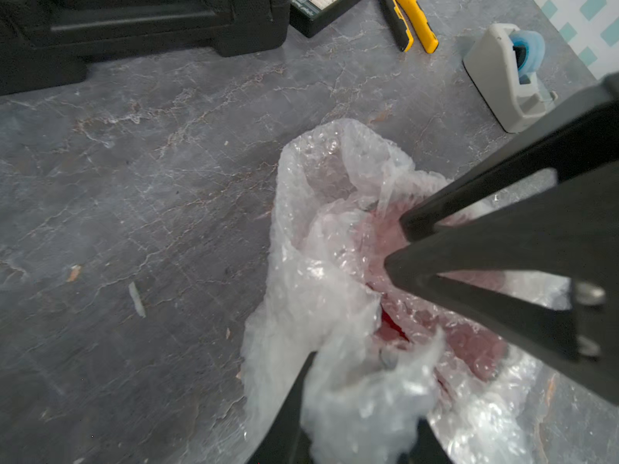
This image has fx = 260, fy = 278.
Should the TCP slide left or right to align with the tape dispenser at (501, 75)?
Right
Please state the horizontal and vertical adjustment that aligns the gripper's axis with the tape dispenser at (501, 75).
Right: 18.3 cm; up: 9.8 cm
